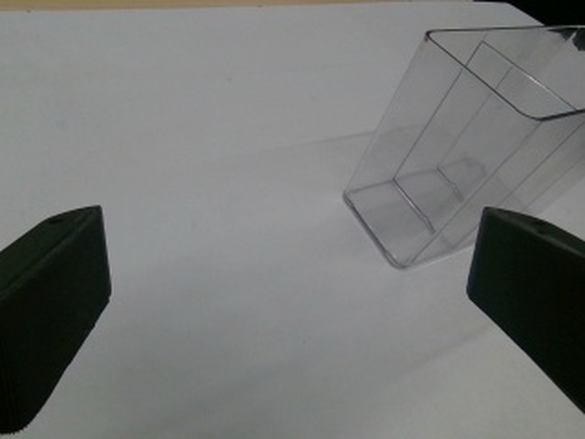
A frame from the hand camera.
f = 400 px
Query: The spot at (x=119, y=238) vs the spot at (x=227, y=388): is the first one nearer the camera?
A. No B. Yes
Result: A
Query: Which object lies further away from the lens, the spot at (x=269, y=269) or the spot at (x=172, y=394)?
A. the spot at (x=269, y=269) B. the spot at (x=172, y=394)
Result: A
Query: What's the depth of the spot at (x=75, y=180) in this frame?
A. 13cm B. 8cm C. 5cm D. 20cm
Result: D
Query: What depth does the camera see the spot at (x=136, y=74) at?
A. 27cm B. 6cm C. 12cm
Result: A
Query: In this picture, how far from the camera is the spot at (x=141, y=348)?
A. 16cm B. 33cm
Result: A
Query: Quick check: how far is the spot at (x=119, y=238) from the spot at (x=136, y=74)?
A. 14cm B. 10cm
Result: A
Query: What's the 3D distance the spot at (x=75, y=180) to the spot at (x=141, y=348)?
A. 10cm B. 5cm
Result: A
